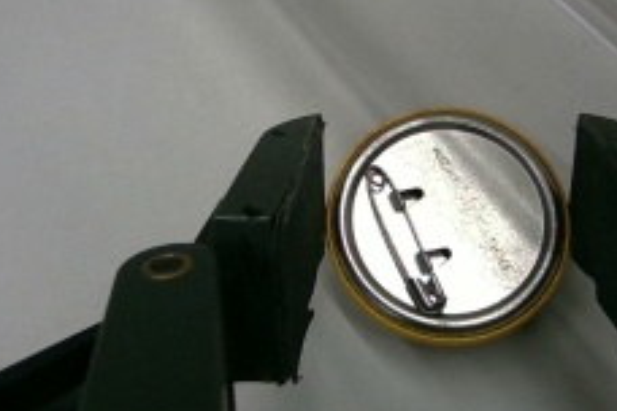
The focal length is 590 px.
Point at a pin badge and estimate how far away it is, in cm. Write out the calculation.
Position in the image: (450, 225)
Opposite edges: (328, 227), (566, 227)
Apparent size = 566 - 328 = 238 px
True size ≈ 3.6 cm
Distance from the camera = focal length × true size / apparent size = 590 × 3.6 / 238 = 8.9 cm
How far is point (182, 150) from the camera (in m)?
0.125
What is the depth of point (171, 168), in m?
0.123
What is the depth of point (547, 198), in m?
0.090
